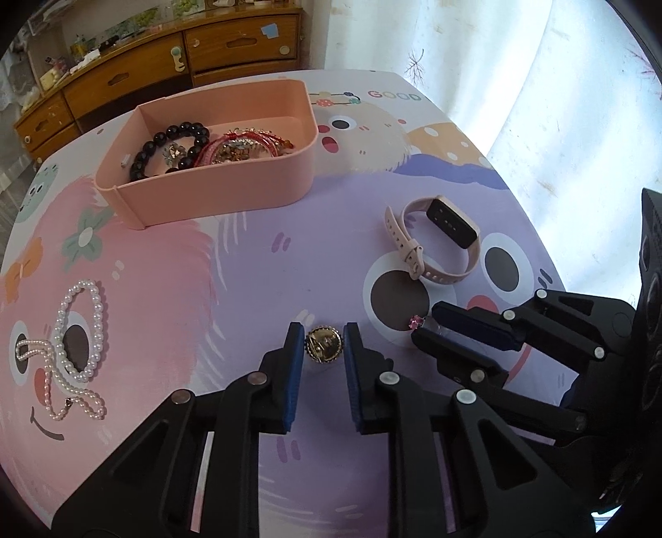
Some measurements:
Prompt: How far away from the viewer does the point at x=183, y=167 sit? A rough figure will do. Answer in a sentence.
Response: The camera is 180 mm from the point at x=183, y=167.

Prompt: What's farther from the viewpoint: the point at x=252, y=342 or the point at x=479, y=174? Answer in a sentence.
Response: The point at x=479, y=174 sits farther back.

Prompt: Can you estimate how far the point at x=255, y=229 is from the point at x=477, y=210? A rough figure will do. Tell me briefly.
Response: Around 193 mm, point to point.

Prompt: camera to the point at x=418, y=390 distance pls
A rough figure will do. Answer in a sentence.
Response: I'd estimate 71 mm.

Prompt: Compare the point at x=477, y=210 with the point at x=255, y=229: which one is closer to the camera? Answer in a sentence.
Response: The point at x=255, y=229 sits closer.

